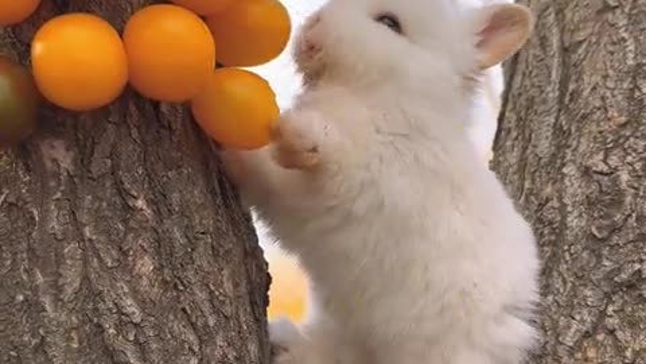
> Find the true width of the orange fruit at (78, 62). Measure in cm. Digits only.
2.6
